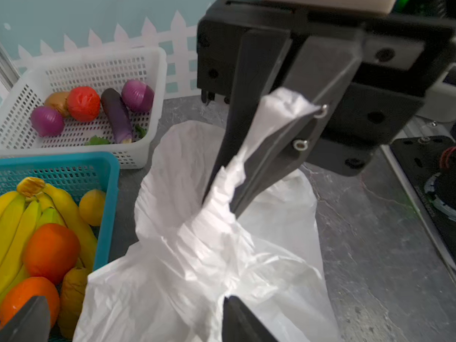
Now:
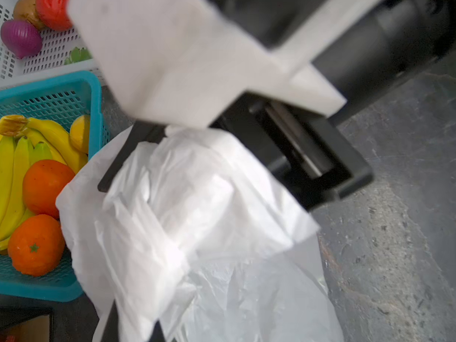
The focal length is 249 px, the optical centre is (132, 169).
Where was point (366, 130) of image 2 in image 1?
[340, 236]
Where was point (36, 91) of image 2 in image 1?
[58, 162]
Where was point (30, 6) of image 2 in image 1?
[61, 99]
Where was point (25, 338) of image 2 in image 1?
out of view
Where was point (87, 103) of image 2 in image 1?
[103, 179]
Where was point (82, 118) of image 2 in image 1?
[94, 192]
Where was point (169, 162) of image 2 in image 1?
moved
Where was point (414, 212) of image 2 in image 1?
[394, 316]
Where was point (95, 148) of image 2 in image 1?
[108, 217]
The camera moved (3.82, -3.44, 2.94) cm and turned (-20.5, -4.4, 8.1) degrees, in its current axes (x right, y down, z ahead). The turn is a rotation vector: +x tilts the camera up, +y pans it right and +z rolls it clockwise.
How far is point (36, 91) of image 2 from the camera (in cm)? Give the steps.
Match in image 1: (58, 162)
Lens distortion: small, but non-square pixels can throw off triangulation
Estimated depth ≈ 36.0 cm
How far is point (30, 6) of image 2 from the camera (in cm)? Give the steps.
Match in image 1: (61, 99)
Lens distortion: small, but non-square pixels can throw off triangulation
Estimated depth ≈ 47.9 cm
